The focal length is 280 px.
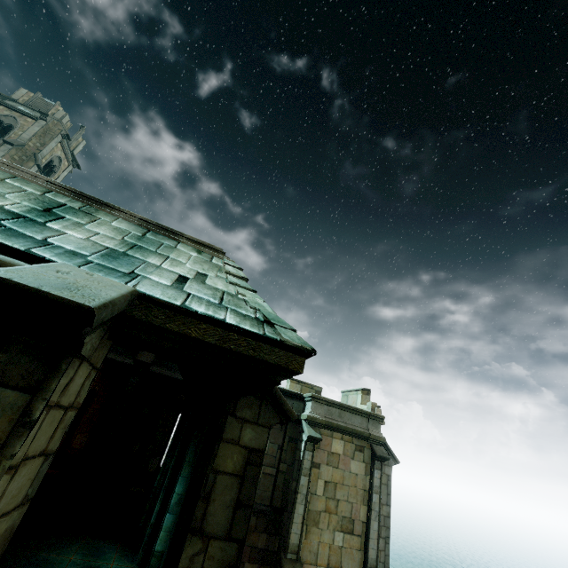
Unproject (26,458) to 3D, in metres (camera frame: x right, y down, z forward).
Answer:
(-1.76, 1.19, 1.94)

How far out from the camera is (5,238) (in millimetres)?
2533

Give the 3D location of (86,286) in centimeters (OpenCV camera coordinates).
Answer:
(-154, 2, 221)

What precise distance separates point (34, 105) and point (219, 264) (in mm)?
39681

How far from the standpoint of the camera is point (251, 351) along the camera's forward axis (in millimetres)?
2900

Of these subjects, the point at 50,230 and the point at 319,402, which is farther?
the point at 319,402

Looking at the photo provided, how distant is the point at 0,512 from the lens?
6.11ft

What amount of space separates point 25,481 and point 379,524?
15325 millimetres

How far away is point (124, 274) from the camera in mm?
2881

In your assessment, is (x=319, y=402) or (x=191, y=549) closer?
(x=191, y=549)

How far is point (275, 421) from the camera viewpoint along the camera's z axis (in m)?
4.57

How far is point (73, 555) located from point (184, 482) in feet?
13.9

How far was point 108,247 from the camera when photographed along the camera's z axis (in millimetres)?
3301

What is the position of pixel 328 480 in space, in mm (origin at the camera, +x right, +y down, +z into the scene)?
(2018, 8852, 12789)

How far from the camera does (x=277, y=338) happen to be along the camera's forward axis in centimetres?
302

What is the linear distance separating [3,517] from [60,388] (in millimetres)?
904

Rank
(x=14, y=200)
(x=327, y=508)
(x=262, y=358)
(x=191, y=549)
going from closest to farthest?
(x=262, y=358) < (x=14, y=200) < (x=191, y=549) < (x=327, y=508)

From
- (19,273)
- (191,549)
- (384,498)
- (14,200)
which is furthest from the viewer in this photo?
(384,498)

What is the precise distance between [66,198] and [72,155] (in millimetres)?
38668

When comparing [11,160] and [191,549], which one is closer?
[191,549]

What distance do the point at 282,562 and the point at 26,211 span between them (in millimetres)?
13989

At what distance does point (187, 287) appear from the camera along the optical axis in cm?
324

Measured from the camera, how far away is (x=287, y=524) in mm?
11539
